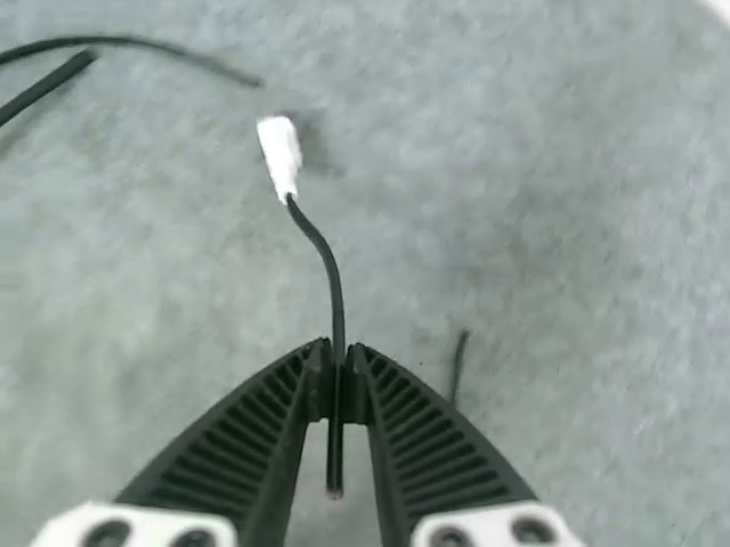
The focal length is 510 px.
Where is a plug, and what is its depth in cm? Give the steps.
Position in the image: (281, 155)
Edges: (265, 163), (302, 153)
Size in pixels = sqrt((302 - 265)**2 + (163 - 153)**2) = 38 px
Actual size ~ 1.8 cm
Depth = focal length * actual size / size in pixels = 510 * 1.8 / 38 = 24.2 cm
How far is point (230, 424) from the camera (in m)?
0.10
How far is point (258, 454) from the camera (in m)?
0.09
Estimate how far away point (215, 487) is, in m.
0.08
